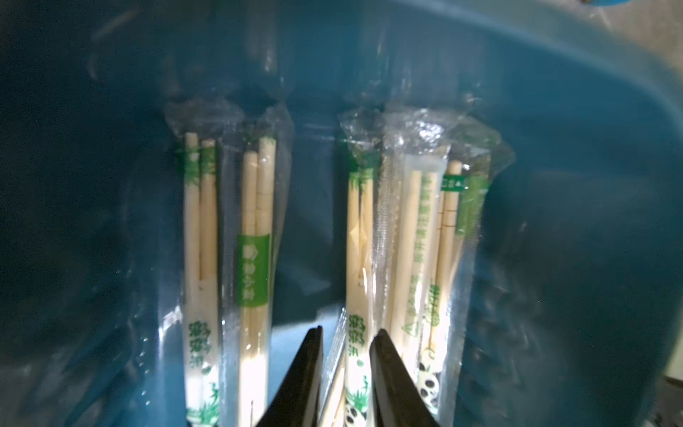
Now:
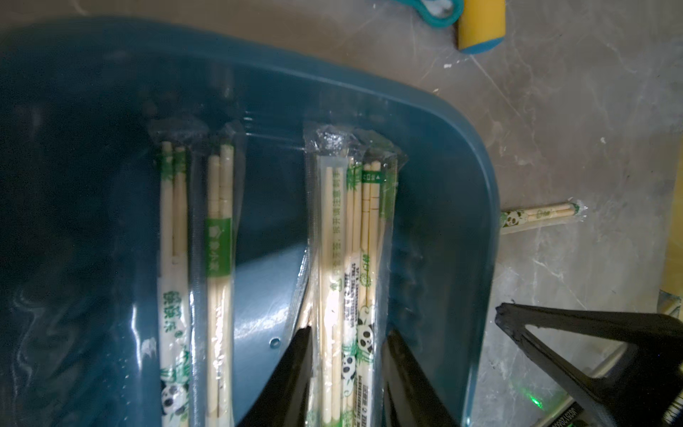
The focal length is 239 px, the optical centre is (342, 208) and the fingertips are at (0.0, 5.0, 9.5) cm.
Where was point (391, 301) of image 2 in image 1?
[466, 343]
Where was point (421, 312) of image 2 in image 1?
[501, 357]
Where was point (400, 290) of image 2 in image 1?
[476, 327]
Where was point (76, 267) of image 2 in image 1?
[86, 293]
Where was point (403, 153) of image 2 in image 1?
[510, 151]
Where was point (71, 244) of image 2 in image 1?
[80, 263]
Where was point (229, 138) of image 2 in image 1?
[271, 129]
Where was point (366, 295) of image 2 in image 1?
[431, 336]
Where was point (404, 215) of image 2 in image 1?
[491, 233]
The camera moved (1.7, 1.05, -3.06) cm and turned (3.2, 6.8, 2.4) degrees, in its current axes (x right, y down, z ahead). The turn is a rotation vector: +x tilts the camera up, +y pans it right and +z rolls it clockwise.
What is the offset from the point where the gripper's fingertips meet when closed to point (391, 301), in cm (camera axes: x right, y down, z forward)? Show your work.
Same point in image 1: (466, 343)
Lens distortion: small
Without the rotation = (466, 343) rotated by (-3.2, -6.8, -2.4) degrees = (441, 349)
Shift in x = 441 - 391 = 50 px
Pixels from centre = 441 - 342 = 99 px
Depth = (focal length · move right - pixels from centre · move ahead) / shift = (239 · 1.7 - 99 · (-3.06)) / 50 = (406.3 - (-302.94)) / 50 = 709.24 / 50 = 14.2 cm
Right of the camera ≈ 2.9 cm
Down from the camera ≈ 5.2 cm
From the fingertips = (right, down, depth) - fingertips = (2.9, 5.2, 14.2) - (0.0, 5.0, 9.5) = (2.9, 0.2, 4.7) cm
If I closed now, would that point be between the fingertips? no
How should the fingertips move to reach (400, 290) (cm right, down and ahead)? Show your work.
Same point in image 1: (476, 327)
Lens distortion: small
Without the rotation = (476, 327) rotated by (-3.2, -6.8, -2.4) degrees = (449, 332)
Shift in x = 449 - 400 = 49 px
Pixels from centre = 449 - 342 = 107 px
Depth = (focal length · move right - pixels from centre · move ahead) / shift = (239 · 1.7 - 107 · (-3.06)) / 49 = (406.3 - (-327.42)) / 49 = 733.72 / 49 = 15.0 cm
Right of the camera ≈ 3.6 cm
Down from the camera ≈ 4.8 cm
From the fingertips = (right, down, depth) - fingertips = (3.6, 4.8, 15.0) - (0.0, 5.0, 9.5) = (3.6, -0.2, 5.5) cm
If I closed now, would that point be between the fingertips? no
